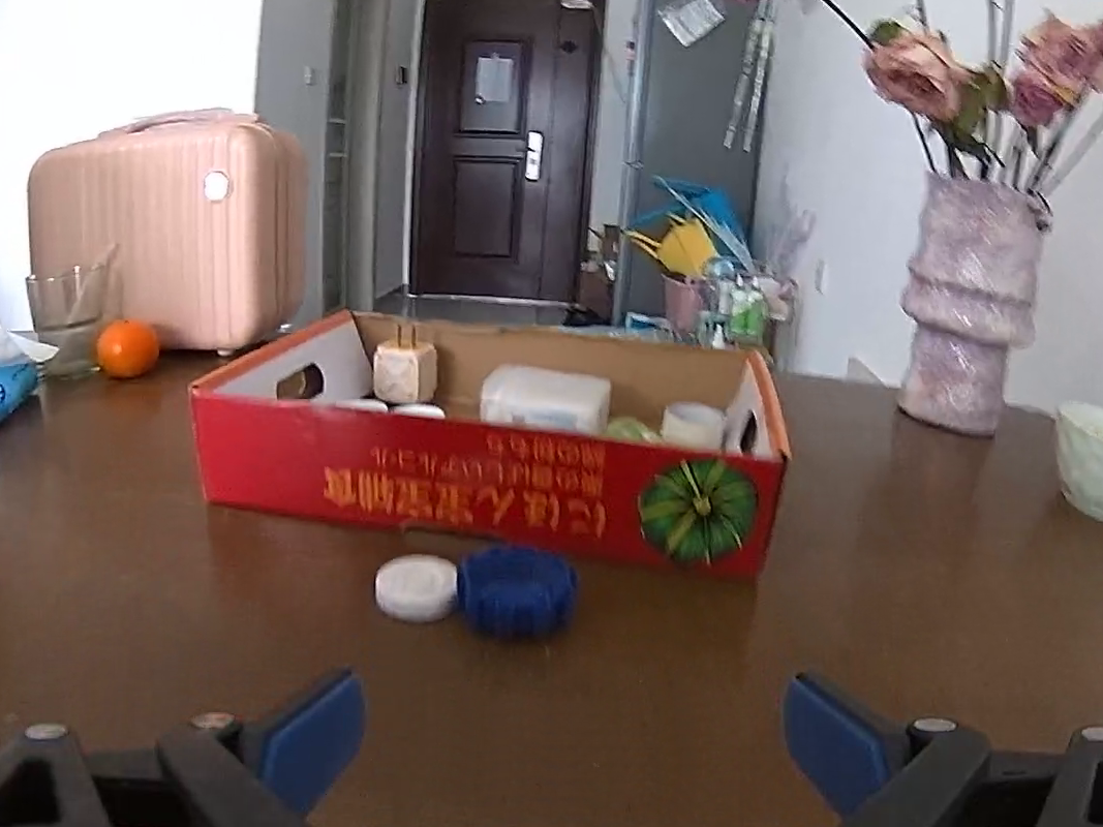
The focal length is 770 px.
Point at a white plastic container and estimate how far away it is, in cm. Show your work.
Position in the image: (545, 396)
Opposite edges: (480, 391), (609, 406)
Size in the image = √((609 - 480)² + (406 - 391)²) = 130 px
Real size ≈ 9.0 cm
Distance = focal length · real size / size in the image = 770 · 9.0 / 130 = 53.3 cm
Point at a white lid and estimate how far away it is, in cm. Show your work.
Position in the image: (418, 587)
Opposite edges: (374, 589), (456, 589)
Size in the image = 456 - 374 = 82 px
Real size ≈ 3.7 cm
Distance = focal length · real size / size in the image = 770 · 3.7 / 82 = 34.7 cm
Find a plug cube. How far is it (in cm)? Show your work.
Position in the image: (400, 373)
Opposite edges: (374, 371), (438, 374)
Size in the image = √((438 - 374)² + (374 - 371)²) = 64 px
Real size ≈ 4.9 cm
Distance = focal length · real size / size in the image = 770 · 4.9 / 64 = 59.0 cm
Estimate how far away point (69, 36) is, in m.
2.257
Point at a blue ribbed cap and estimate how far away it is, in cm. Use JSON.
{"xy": [519, 589], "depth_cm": 33.0}
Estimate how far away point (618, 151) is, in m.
4.451
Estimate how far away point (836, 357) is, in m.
1.763
